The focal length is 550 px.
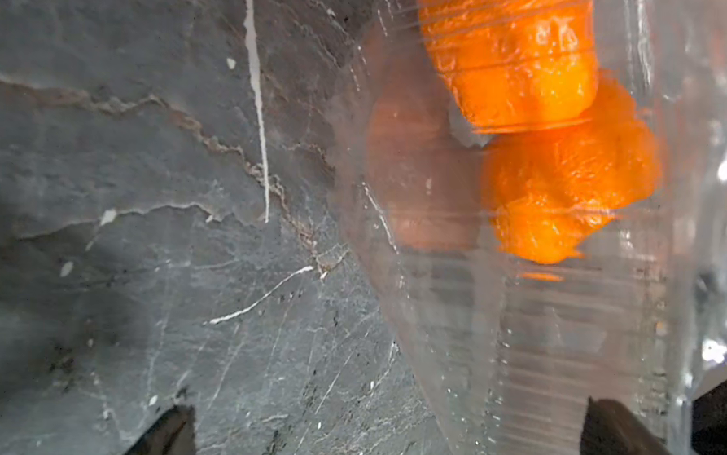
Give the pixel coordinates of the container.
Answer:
[528,362]

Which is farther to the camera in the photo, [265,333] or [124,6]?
[265,333]

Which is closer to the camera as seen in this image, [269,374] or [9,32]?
[9,32]

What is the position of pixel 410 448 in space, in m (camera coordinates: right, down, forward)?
(0.021, 0.084, 0.246)

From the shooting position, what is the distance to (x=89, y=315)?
10.3 centimetres

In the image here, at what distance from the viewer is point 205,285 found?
0.402 feet

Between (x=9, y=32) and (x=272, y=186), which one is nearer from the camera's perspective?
(x=9, y=32)

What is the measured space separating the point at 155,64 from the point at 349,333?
0.105 m

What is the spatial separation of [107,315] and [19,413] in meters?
0.018

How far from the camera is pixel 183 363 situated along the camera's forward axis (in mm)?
125

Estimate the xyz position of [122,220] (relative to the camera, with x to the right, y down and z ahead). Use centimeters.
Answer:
(-4.3, -0.2, 10.1)

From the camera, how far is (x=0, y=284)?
89mm

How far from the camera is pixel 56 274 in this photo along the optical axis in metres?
0.095

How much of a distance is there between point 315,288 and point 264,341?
0.063 ft

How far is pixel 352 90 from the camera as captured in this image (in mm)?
141

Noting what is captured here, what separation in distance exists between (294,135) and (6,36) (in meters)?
0.063

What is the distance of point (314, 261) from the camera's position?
0.151 m

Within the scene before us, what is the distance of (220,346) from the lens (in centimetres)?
13.2
